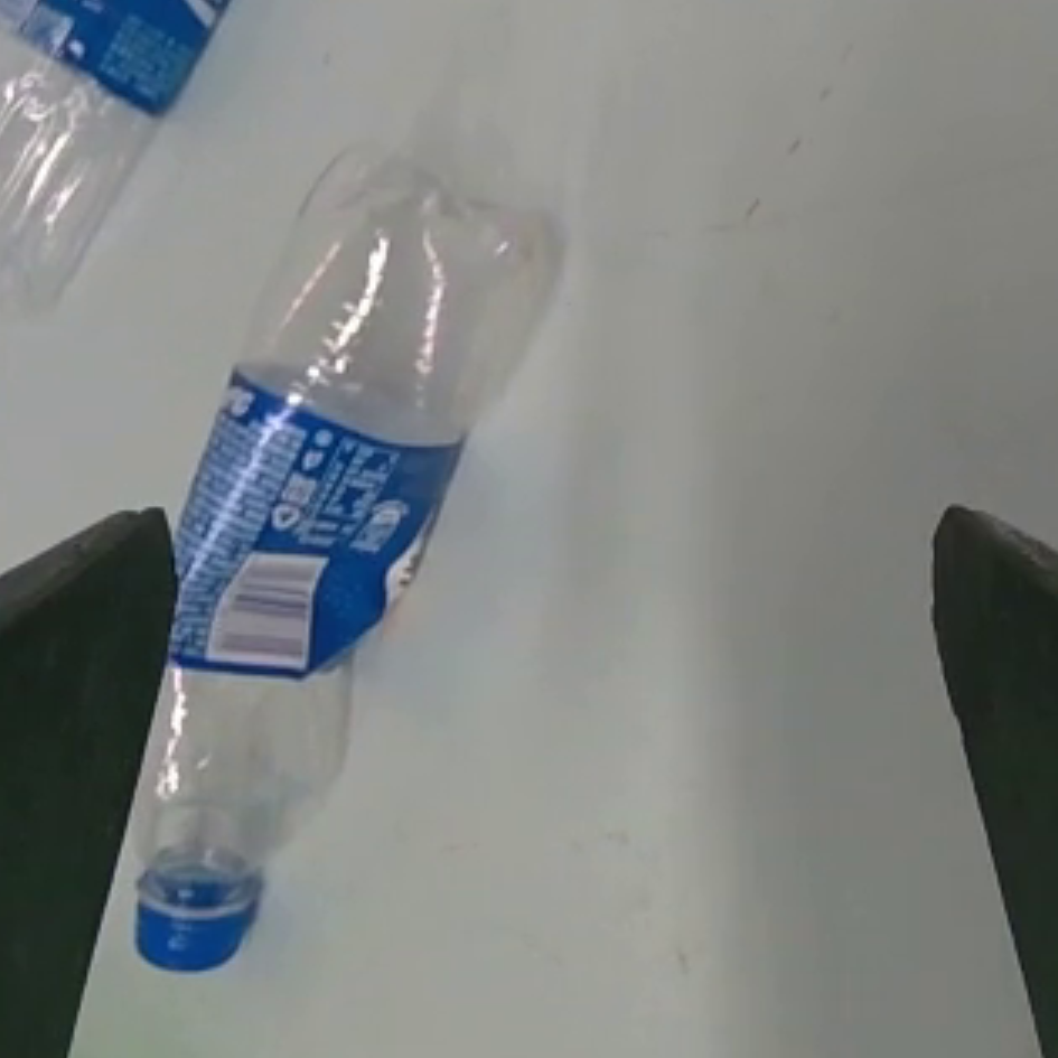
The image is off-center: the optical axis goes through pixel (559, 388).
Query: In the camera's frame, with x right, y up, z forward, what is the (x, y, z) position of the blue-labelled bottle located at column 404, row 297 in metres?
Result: (-0.039, 0.023, 0.331)
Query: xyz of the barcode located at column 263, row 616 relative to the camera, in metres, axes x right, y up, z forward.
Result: (-0.077, -0.059, 0.341)
